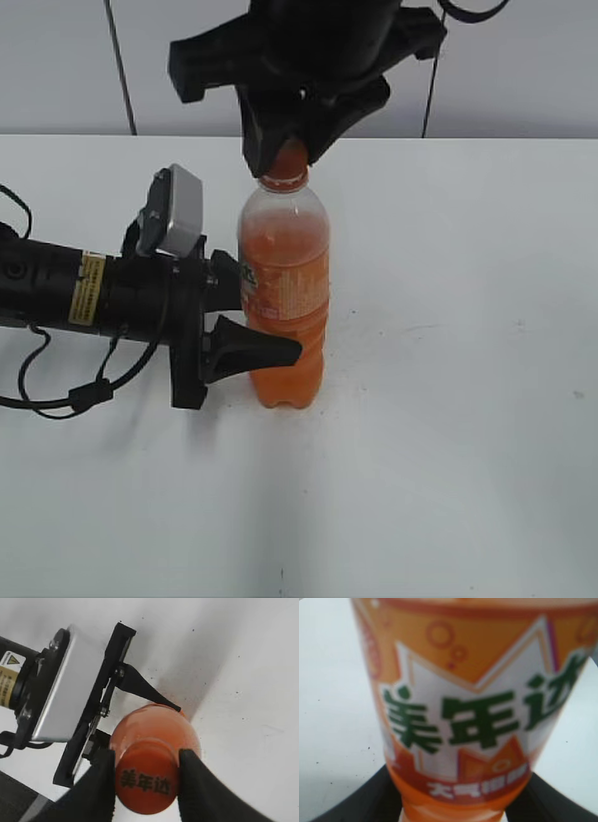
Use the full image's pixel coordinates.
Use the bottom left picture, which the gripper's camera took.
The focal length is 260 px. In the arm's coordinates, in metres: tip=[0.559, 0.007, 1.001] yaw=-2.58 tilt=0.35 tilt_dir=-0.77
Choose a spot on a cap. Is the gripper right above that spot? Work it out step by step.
Cap: pixel (148, 781)
Going straight down, the gripper lands at: (148, 769)
Error right in the image: about 0.001 m
Error up in the image: about -0.003 m
Image right, in the arm's axes = (cos(yaw), sin(yaw)) = (cos(-2.58), sin(-2.58)) = (-0.846, -0.533)
Image up, in the arm's axes = (-sin(yaw), cos(yaw)) = (0.533, -0.846)
Move = error right * image right + error up * image up = 0.001 * (-0.846, -0.533) + (-0.003) * (0.533, -0.846) = (-0.002, 0.002) m
Target = tip + move = (0.559, 0.007) + (-0.002, 0.002) = (0.557, 0.009) m
Length of the move = sqrt((-0.002)^2 + 0.002^2) = 0.003 m
Lined up (within 0.02 m)? 0.003 < 0.02, so yes
